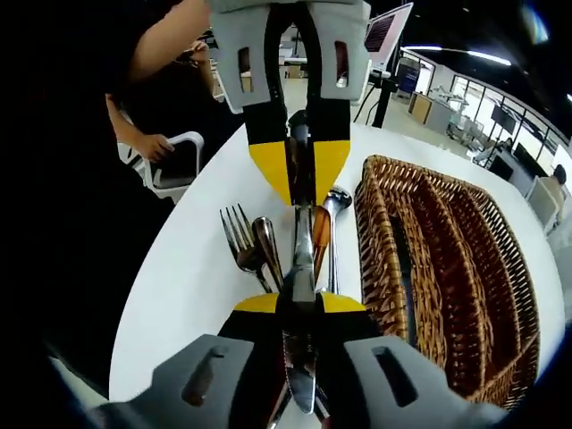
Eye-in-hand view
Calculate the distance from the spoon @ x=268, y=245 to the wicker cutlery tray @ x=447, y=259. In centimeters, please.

17.2 centimeters

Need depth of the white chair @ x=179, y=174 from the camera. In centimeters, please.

62.4 centimeters

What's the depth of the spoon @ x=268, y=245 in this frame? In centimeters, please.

16.5 centimeters

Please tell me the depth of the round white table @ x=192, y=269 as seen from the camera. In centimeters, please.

14.2 centimeters

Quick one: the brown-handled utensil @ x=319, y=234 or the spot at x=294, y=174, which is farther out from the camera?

The brown-handled utensil @ x=319, y=234

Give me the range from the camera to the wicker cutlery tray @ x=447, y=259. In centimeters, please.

13.2 centimeters

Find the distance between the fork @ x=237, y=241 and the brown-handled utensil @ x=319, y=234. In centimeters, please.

7.7 centimeters

